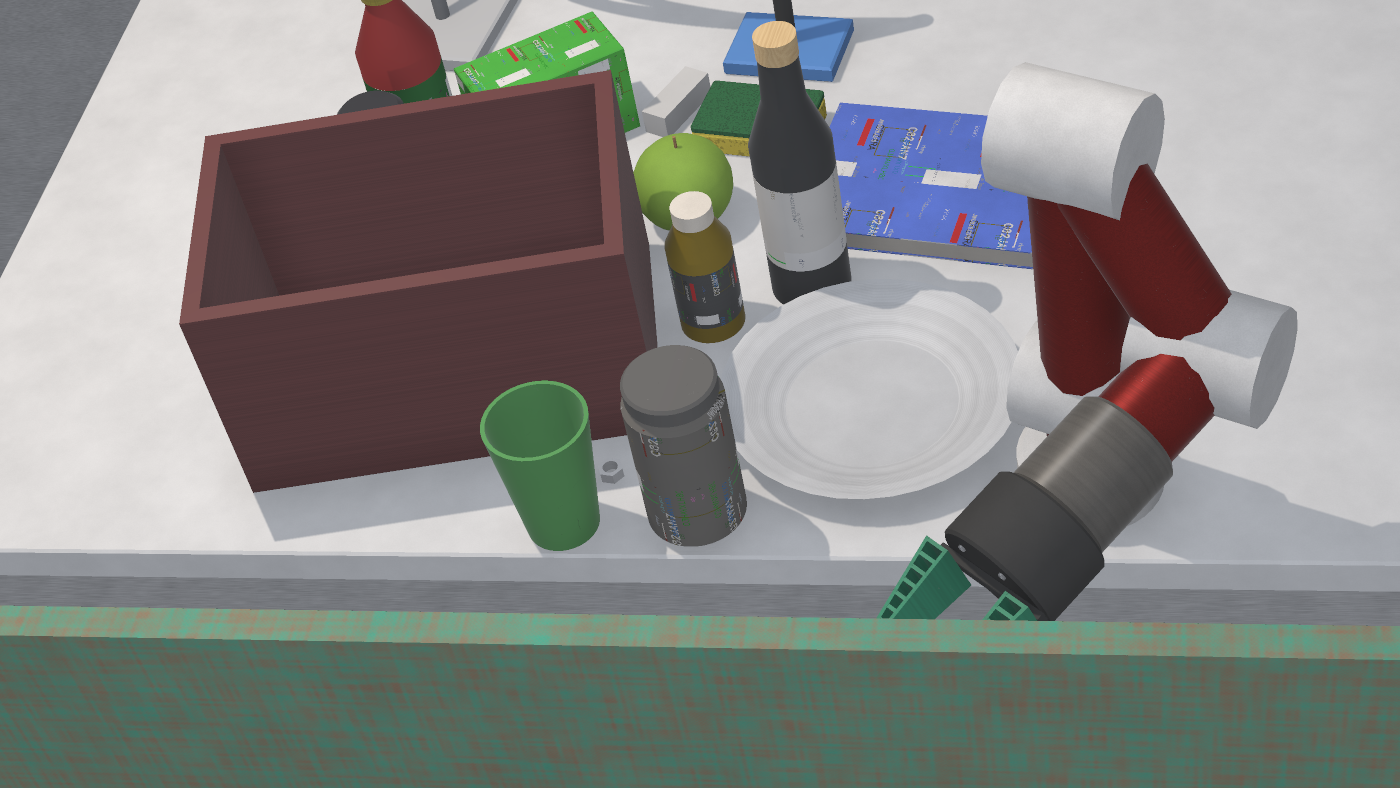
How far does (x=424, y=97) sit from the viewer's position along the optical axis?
1710 millimetres

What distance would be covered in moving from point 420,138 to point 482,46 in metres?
0.317

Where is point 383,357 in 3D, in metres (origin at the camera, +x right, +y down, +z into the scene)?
(-0.215, -0.025, 1.504)

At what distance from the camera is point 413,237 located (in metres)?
1.676

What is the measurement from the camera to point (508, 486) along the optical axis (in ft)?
4.810

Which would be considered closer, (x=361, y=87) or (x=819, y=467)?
(x=819, y=467)

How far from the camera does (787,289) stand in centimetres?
162.8

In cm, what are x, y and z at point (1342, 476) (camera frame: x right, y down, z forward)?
(42.2, 5.4, 145.3)

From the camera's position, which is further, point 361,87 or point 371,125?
point 361,87

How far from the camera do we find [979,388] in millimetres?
1543

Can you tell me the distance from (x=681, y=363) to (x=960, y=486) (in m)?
0.217

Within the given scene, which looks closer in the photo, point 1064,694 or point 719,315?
point 1064,694

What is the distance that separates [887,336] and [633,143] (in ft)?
1.061

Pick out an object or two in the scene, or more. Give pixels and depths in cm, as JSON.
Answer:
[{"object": "bottle", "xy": [703, 271], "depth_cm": 157.6}, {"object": "nut", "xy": [609, 466], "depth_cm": 155.2}]

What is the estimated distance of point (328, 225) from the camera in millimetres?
1662

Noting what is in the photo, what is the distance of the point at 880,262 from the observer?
166.1cm

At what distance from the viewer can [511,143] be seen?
161.9 centimetres

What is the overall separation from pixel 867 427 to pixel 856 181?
9.78 inches
